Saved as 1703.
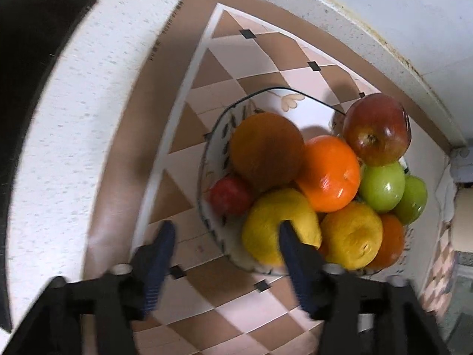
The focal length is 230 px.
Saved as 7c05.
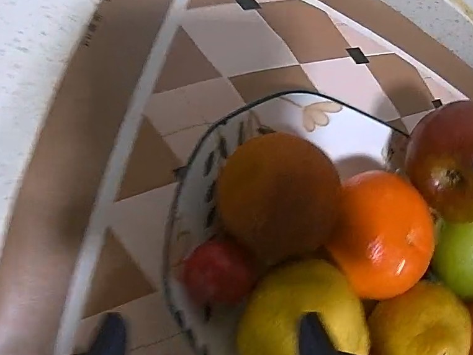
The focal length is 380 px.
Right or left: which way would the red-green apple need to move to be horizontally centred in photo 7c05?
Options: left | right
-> left
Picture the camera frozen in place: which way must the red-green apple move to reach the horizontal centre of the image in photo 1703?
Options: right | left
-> left
